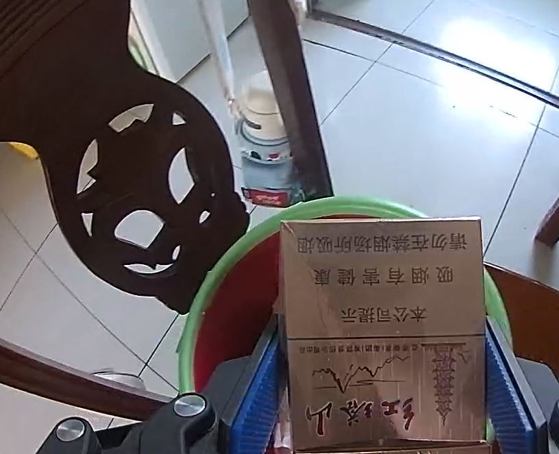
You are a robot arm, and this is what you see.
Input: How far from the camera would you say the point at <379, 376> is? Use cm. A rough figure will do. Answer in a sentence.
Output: Seen from the camera, the point at <379, 376> lies at a depth of 10 cm.
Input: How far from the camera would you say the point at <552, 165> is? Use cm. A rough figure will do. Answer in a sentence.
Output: Seen from the camera, the point at <552, 165> lies at a depth of 103 cm.
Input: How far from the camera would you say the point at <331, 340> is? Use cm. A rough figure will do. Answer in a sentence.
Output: Seen from the camera, the point at <331, 340> lies at a depth of 11 cm.
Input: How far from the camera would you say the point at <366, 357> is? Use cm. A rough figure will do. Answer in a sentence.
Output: Seen from the camera, the point at <366, 357> lies at a depth of 10 cm.
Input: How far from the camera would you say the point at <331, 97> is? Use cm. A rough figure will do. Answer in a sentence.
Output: Seen from the camera, the point at <331, 97> lies at a depth of 129 cm.
